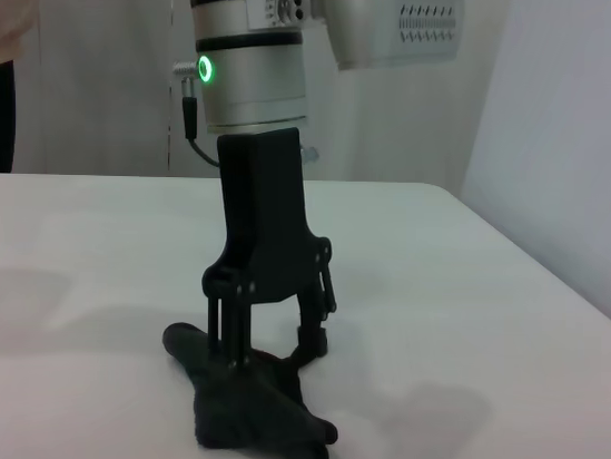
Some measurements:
In the real scene, the surface at [91, 377] and the rag at [249, 413] are separated by 118 millimeters, point to point.
As for the rag at [249, 413] and the surface at [352, 338], the farther away is the surface at [352, 338].
In the comparison between the surface at [91, 377] and the surface at [544, 224], the closer to the camera is the surface at [91, 377].
From where the picture was taken, the surface at [17, 352] is about 455 millimeters away.
The distance between the camera and the surface at [22, 389] comes out to 422 millimeters.
